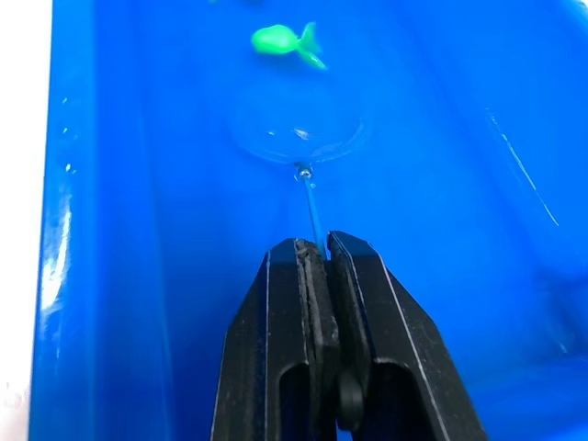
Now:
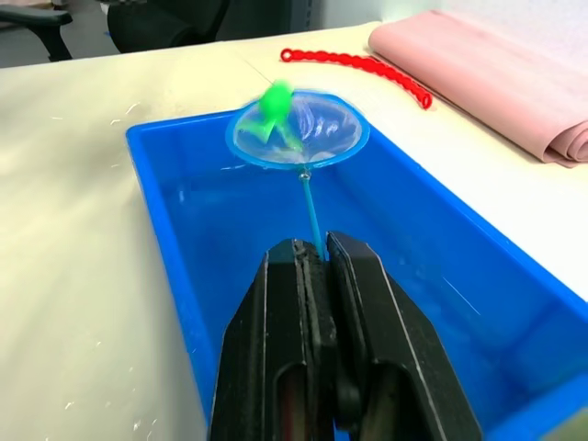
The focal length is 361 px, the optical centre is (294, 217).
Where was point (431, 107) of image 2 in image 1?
out of view
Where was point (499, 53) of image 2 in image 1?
out of view
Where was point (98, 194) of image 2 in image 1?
out of view
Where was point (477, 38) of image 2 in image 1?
out of view
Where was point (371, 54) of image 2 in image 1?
out of view
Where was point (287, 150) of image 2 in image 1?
moved
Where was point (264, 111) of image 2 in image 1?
moved
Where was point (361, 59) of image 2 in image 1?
out of view
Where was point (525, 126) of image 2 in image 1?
out of view
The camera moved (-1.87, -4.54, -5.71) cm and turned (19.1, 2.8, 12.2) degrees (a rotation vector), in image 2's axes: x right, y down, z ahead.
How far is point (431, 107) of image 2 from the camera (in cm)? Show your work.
Match in image 1: out of view, so can't triangulate
Depth by eye ≈ 50.0 cm
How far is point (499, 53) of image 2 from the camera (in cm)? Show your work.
Match in image 1: out of view, so can't triangulate
Depth by eye ≈ 52.4 cm
